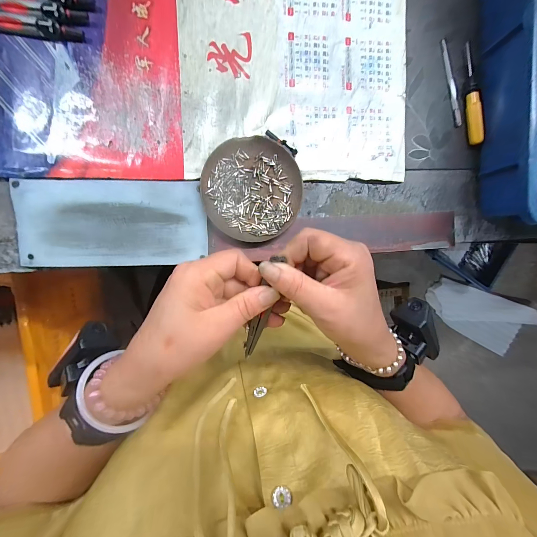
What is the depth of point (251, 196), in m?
0.308
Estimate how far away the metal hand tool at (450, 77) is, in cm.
34.8
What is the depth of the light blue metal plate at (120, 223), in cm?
29.7
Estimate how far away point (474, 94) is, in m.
0.339
